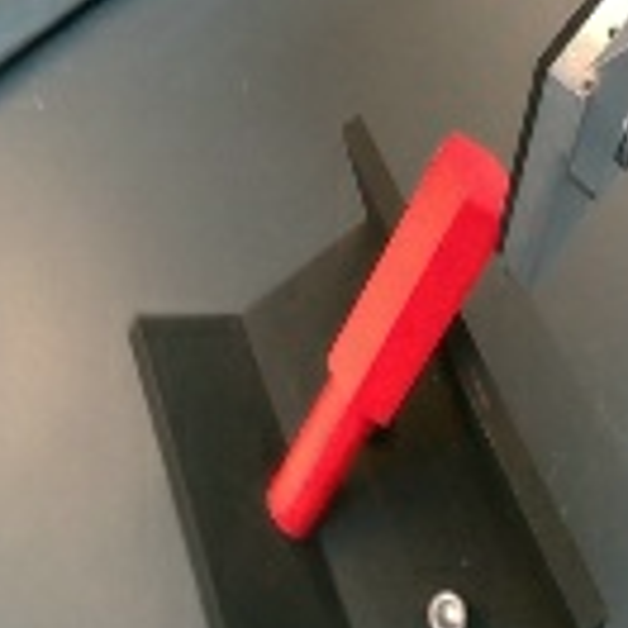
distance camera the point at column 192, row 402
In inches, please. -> 8.9 in
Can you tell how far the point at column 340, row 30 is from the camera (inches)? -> 11.6 in
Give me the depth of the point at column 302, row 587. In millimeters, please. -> 216 mm
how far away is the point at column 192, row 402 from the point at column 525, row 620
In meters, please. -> 0.105 m
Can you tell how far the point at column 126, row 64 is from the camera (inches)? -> 12.5 in
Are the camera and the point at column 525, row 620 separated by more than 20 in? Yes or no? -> No
